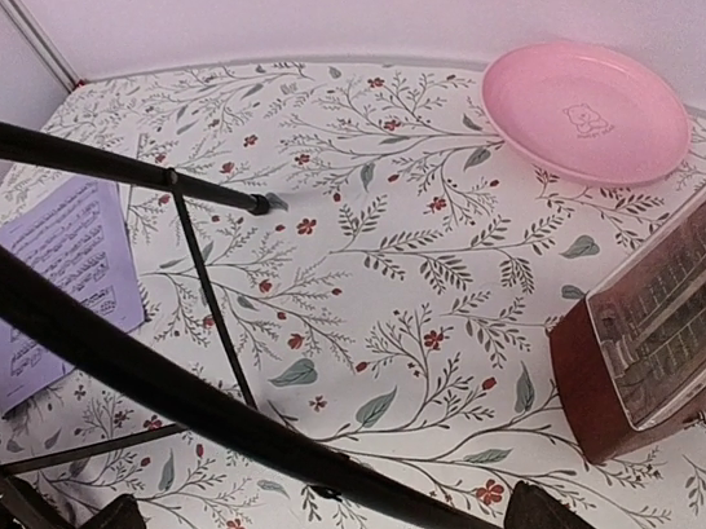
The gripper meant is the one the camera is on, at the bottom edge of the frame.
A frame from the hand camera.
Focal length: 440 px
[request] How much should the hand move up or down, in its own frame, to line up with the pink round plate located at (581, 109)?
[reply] Up: 10.0 centimeters.
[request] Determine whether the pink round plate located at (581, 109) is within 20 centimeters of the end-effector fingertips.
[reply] No.
